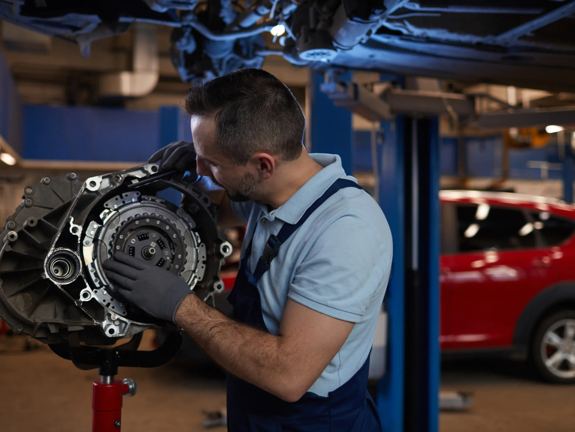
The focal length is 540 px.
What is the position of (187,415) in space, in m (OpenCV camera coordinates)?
(-0.67, 1.34, 3.60)

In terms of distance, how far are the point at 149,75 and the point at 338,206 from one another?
7.66 m

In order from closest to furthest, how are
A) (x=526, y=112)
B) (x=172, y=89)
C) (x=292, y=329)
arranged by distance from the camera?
(x=292, y=329) → (x=526, y=112) → (x=172, y=89)

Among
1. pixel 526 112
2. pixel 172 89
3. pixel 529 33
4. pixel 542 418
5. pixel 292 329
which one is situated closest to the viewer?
pixel 292 329

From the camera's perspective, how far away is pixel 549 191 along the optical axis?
12053mm

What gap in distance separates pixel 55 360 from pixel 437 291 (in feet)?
12.6

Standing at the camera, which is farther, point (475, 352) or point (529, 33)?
point (475, 352)

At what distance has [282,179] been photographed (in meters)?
1.40

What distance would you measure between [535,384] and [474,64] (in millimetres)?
3180

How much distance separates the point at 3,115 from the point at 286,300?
6.46m

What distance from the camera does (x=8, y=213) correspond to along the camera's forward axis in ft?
28.7

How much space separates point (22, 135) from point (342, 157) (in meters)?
7.02

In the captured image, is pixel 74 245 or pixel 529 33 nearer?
pixel 74 245

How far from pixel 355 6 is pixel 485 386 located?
3.61 m

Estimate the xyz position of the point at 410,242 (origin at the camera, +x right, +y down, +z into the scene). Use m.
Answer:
(0.64, 0.14, 2.80)

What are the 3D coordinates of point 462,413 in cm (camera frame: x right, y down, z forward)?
(120, 135, 368)

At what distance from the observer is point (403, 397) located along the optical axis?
2.82 m

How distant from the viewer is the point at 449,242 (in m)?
4.11

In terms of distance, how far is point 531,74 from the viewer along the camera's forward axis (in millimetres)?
2265

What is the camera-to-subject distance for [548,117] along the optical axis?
9.14 ft

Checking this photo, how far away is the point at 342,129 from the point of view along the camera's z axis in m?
3.40

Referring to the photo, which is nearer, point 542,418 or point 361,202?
point 361,202

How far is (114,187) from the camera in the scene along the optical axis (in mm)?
1346
